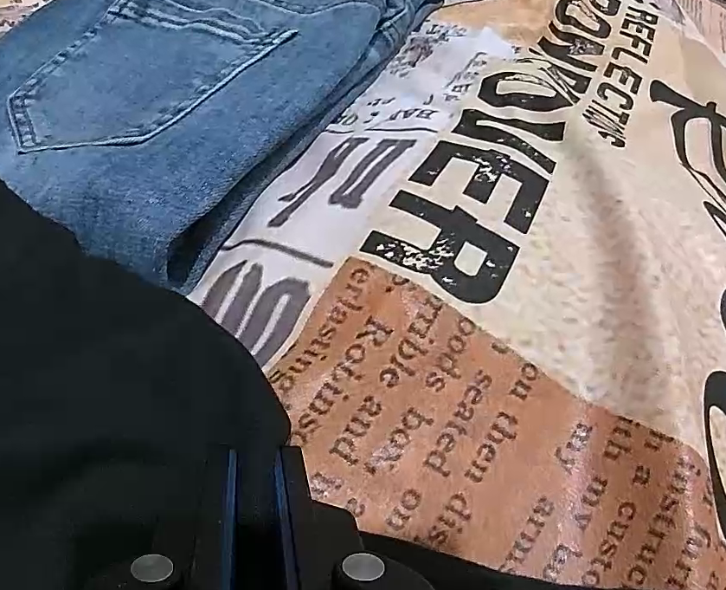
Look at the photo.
Please determine whether the spot at pixel (305, 256) is closer to the camera than the spot at pixel (79, 106). Reply YES or NO. -> YES
What's the range from the camera to the printed newspaper-style bedspread at (608, 244)? A rough figure will do. -> The camera is separated from the printed newspaper-style bedspread at (608, 244) by 16 cm.
What's nearer the camera in this picture, the spot at pixel (402, 314) or the spot at pixel (662, 147)? -> Between the spot at pixel (662, 147) and the spot at pixel (402, 314), the nearer to the camera turns out to be the spot at pixel (402, 314).
Judge whether the spot at pixel (670, 254) lies more than 30 cm away from the camera. Reply YES or NO. -> NO
Give me the range from the camera to the spot at pixel (349, 346). A rough figure will do. -> Looking through the camera, the spot at pixel (349, 346) is about 14 cm away.
Could you estimate how far the spot at pixel (376, 391) is from the camera? A rough figure will do. -> The camera sees the spot at pixel (376, 391) at a depth of 13 cm.
Q: distance between the printed newspaper-style bedspread at (608, 244) and the spot at pixel (376, 391)? A rough figure will do. -> As the crow flies, the printed newspaper-style bedspread at (608, 244) to the spot at pixel (376, 391) is 9 cm.
